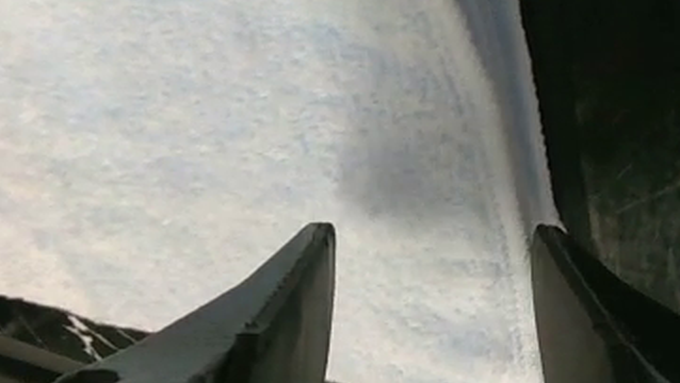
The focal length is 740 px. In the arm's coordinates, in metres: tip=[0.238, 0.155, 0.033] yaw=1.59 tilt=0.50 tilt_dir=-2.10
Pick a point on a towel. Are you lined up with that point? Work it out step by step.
Towel: pixel (151, 6)
Where the gripper would land: (462, 198)
Gap right in the picture ≈ -0.075 m
Gap up in the picture ≈ 0.032 m
Picture right, in the arm's axes = (cos(yaw), sin(yaw)) = (cos(1.59), sin(1.59)) = (-0.019, 1.000)
Picture up, in the arm's axes = (-sin(yaw), cos(yaw)) = (-1.000, -0.019)
Move = gap right * picture right + gap up * picture up = -0.075 * (-0.019, 1.000) + 0.032 * (-1.000, -0.019) = (-0.031, -0.076) m
Target = tip + move = (0.238, 0.155) + (-0.031, -0.076) = (0.207, 0.079) m
Distance to move = sqrt((-0.031)^2 + (-0.076)^2) = 0.082 m
Lined up (within 0.02 m)? 0.082 >= 0.02, so no
